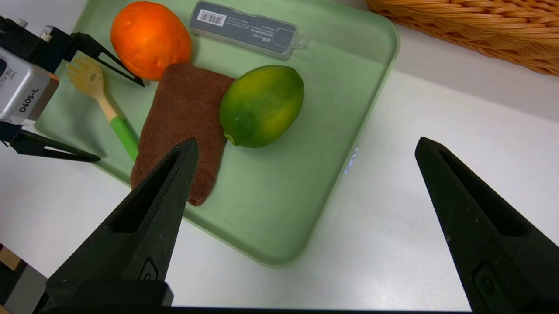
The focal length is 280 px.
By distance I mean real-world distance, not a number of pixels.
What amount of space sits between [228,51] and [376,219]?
0.785 ft

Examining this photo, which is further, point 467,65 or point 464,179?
point 467,65

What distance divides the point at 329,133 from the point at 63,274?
0.811ft

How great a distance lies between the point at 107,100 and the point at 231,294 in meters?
0.260

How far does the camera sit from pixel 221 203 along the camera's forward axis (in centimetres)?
29.4

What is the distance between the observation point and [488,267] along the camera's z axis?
69mm

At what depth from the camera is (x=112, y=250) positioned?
0.218 ft

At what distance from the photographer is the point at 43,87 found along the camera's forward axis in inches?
8.13

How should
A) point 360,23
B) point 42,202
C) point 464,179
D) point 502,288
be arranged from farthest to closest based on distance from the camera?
1. point 42,202
2. point 360,23
3. point 464,179
4. point 502,288

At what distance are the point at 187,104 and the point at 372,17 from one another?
204 millimetres

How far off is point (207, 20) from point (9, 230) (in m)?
0.349

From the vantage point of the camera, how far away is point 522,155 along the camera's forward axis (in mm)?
248

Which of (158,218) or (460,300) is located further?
(460,300)

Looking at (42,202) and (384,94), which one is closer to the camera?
(384,94)

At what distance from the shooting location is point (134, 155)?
31.0 centimetres

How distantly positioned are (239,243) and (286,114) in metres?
0.137

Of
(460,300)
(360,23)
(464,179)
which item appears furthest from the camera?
(360,23)

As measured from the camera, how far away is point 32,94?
0.205 m

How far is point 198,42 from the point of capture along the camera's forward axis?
33.1 cm

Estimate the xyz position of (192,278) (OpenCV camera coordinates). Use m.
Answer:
(-0.091, 0.122, 0.288)

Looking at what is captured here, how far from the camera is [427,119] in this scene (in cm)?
26.9

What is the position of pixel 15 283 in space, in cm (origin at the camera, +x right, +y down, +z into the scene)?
(-42.3, 19.8, 44.8)

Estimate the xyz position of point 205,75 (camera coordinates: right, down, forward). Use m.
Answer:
(-0.071, -0.078, 0.265)
